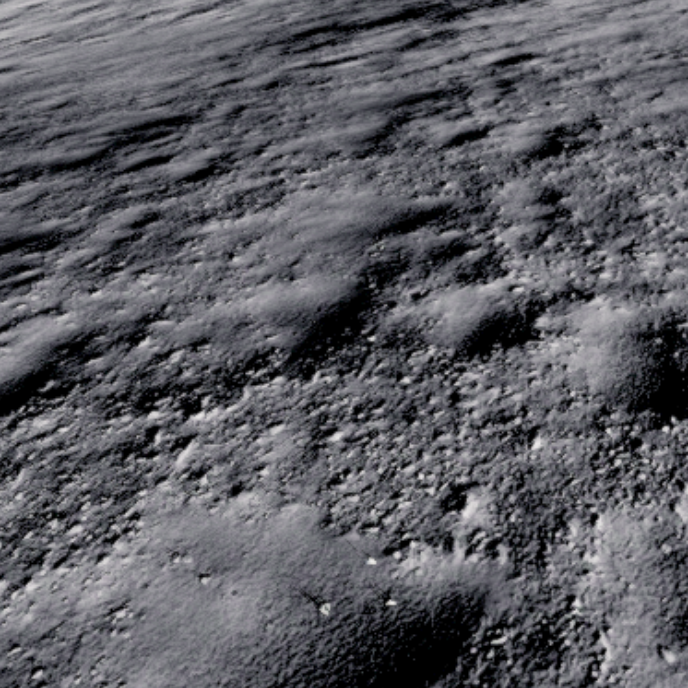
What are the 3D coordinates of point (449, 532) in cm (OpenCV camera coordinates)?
(49, 89, 277)

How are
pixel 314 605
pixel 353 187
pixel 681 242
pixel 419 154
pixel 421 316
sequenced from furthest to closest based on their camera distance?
1. pixel 419 154
2. pixel 353 187
3. pixel 681 242
4. pixel 421 316
5. pixel 314 605

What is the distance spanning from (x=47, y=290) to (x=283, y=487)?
11.1ft

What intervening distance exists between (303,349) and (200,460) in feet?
3.68

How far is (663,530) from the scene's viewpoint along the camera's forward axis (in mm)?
2671

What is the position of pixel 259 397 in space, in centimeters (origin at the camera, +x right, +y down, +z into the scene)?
(-54, 34, 370)

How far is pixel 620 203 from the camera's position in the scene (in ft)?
17.7

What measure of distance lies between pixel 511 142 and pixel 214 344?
4626 millimetres

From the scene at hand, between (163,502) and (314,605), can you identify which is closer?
(314,605)

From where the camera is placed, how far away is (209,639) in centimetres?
244

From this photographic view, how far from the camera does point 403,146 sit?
732cm

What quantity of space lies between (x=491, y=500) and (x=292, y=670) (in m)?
1.22

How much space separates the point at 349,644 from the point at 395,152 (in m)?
6.00

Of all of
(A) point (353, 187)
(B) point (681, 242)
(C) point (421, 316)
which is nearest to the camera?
(C) point (421, 316)

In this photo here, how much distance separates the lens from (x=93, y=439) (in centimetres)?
353

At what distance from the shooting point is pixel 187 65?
499 inches

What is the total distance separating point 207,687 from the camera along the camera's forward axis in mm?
2285

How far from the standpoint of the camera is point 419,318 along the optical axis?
4.24 metres

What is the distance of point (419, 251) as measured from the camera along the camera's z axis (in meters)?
5.06

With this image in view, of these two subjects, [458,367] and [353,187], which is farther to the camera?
[353,187]

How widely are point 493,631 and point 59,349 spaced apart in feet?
11.8

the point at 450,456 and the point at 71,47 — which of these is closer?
the point at 450,456

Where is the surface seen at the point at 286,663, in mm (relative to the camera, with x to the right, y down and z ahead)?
(-232, 1292, 2335)
